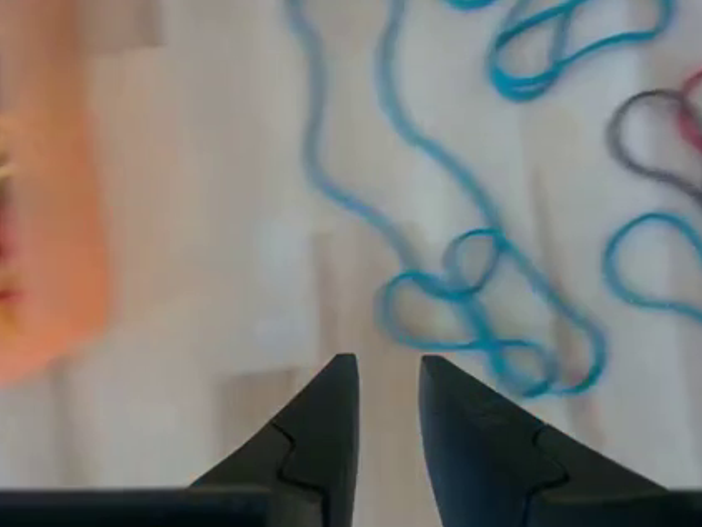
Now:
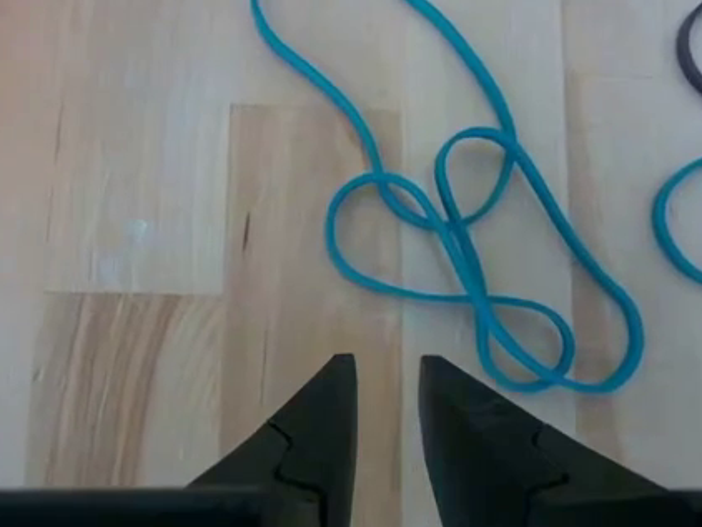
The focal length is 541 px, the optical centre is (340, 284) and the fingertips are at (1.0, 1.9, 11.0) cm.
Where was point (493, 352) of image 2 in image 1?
[500, 377]
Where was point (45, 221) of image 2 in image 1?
[204, 334]
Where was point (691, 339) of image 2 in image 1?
[640, 348]
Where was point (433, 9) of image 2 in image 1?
[431, 144]
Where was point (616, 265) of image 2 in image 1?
[581, 305]
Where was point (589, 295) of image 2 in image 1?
[564, 329]
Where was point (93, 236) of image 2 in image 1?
[234, 339]
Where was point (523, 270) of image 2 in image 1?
[515, 319]
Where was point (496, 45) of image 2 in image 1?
[479, 163]
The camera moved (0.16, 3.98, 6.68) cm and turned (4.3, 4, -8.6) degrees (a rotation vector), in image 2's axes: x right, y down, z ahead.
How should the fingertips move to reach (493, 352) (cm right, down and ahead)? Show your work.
In image 1: (500, 377)
Lens distortion: small
Corrected for the turn = (500, 377) rotated by (-4.3, -4, 8.6) degrees = (444, 438)
Parallax in y = 438 - 352 = 86 px
Pixels from centre = 438 - 284 = 154 px
Depth = (focal length * move down - pixels from centre * move ahead) / parallax = (541 * 3.98 - 154 * 6.68) / 86 = (2153.18 - 1028.72) / 86 = 1124.46 / 86 = 13.1 cm
Right of the camera = (x - centre x) * depth / focal length = (493 - 340) * 13.1 / 541 = 3.7 cm
Down from the camera = (y - centre y) * depth / focal length = (352 - 284) * 13.1 / 541 = 1.6 cm
Offset = (right, down, depth) - fingertips = (3.7, 1.6, 13.1) - (1.0, 1.9, 11.0) = (2.7, -0.3, 2.1) cm
If I closed now, would that point be between the fingertips? no
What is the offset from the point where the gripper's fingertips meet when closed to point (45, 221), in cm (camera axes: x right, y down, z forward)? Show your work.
In image 1: (204, 334)
Lens distortion: small
Corrected for the turn = (204, 334) rotated by (-4.3, -4, 8.6) degrees = (153, 352)
Parallax in y = 352 - 221 = 131 px
Pixels from centre = 352 - 284 = 68 px
Depth = (focal length * move down - pixels from centre * move ahead) / parallax = (541 * 3.98 - 68 * 6.68) / 131 = (2153.18 - 454.24) / 131 = 1698.94 / 131 = 13.0 cm
Right of the camera = (x - centre x) * depth / focal length = (45 - 340) * 13.0 / 541 = -7.1 cm
Down from the camera = (y - centre y) * depth / focal length = (221 - 284) * 13.0 / 541 = -1.5 cm
Offset = (right, down, depth) - fingertips = (-7.1, -1.5, 13.0) - (1.0, 1.9, 11.0) = (-8.1, -3.4, 2.0) cm
If I closed now, would that point be between the fingertips? no
